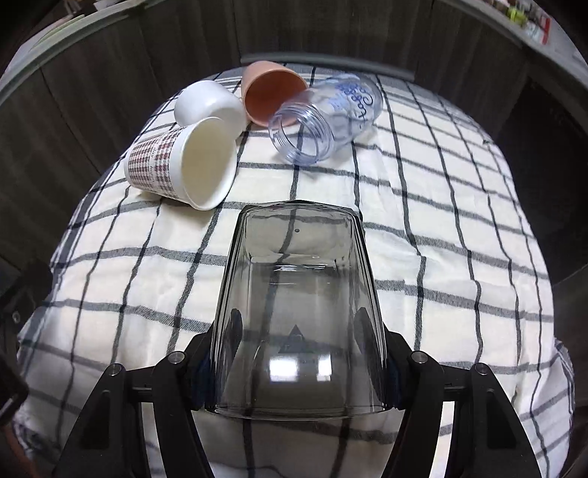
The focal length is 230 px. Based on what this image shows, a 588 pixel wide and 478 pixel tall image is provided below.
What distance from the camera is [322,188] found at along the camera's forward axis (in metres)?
0.198

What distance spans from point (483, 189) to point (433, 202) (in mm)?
100

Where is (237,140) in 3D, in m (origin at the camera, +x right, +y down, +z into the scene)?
(-0.063, -0.111, 0.237)

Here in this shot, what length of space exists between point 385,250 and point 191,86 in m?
0.251

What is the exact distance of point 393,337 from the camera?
0.084 meters

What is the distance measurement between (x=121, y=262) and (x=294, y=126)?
0.188 metres

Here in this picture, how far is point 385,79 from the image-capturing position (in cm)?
35.0

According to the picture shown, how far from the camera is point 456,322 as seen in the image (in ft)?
0.439

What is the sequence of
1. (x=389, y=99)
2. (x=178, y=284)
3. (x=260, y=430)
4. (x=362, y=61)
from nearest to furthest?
(x=260, y=430) < (x=178, y=284) < (x=389, y=99) < (x=362, y=61)

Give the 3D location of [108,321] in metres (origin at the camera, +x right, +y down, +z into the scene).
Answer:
(-0.152, 0.064, 0.133)

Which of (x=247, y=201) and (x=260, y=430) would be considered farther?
(x=247, y=201)

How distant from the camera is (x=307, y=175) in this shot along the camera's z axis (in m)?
0.207

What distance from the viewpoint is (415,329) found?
13.4 cm

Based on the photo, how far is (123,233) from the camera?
17.6 centimetres

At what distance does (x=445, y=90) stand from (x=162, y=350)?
3.149 ft

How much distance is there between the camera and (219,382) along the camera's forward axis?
0.073 metres

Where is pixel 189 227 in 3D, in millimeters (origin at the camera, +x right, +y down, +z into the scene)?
(-86, -10, 177)

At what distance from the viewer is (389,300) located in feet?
0.473

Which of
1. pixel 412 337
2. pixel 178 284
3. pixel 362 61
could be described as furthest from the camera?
pixel 362 61

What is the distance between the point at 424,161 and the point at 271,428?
28.4 centimetres

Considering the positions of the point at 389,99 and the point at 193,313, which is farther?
the point at 389,99

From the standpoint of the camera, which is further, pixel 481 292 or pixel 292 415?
pixel 481 292

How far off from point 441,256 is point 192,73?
0.964 metres
